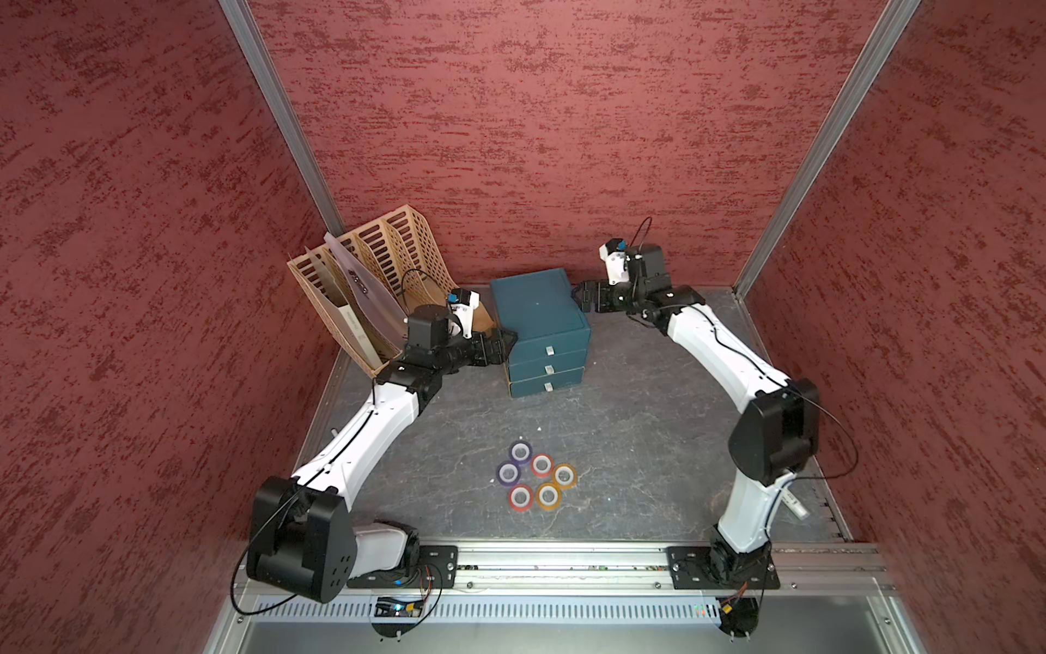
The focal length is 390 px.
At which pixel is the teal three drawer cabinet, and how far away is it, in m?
(548, 352), 0.850 m
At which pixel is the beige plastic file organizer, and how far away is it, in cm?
(366, 288), 107.1 cm
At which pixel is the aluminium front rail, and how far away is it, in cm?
(534, 570), 76.8 cm
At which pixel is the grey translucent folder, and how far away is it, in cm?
(389, 317), 114.8 cm
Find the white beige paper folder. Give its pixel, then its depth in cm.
(340, 300), 78.6 cm
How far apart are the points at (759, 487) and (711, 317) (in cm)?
24.4
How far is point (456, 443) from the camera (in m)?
0.92
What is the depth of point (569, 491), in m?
0.85
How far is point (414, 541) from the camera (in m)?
0.68
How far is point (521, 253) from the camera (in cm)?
117.3
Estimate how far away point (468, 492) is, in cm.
84.9
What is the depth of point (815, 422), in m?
0.50
